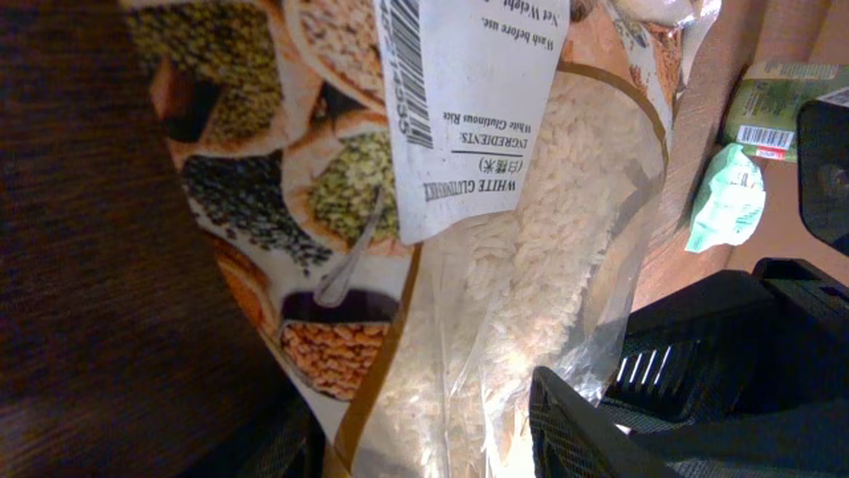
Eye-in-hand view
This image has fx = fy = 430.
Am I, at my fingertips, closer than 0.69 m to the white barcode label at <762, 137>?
yes
